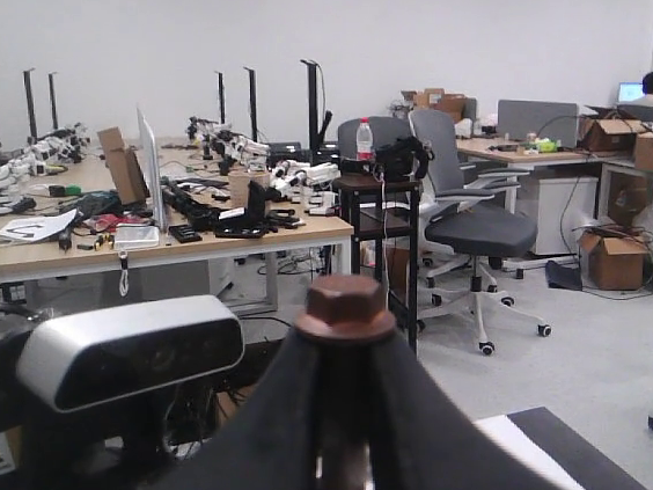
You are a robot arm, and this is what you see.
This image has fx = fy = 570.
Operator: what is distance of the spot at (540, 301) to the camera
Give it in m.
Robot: Roughly 2.96 m.
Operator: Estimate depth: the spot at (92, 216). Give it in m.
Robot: Roughly 1.91 m.
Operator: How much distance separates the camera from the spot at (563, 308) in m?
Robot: Roughly 2.88 m.
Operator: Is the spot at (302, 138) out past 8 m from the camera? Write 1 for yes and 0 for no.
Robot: 0
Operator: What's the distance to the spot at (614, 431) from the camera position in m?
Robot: Roughly 1.94 m.
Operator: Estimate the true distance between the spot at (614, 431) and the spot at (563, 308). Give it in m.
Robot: Roughly 1.01 m.
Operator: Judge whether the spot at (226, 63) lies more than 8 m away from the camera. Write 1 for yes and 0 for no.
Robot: 0
